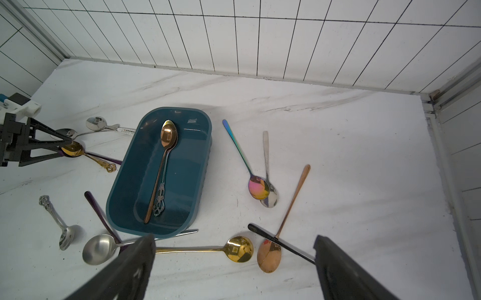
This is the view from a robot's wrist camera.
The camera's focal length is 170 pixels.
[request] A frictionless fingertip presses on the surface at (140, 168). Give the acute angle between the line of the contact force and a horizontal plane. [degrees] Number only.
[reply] 11
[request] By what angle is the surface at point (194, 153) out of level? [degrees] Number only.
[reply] 1
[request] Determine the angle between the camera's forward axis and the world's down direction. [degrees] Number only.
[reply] 26
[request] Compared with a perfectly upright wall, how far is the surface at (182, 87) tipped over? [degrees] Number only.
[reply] 90
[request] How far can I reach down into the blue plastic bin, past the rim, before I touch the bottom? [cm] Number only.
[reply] 6.2
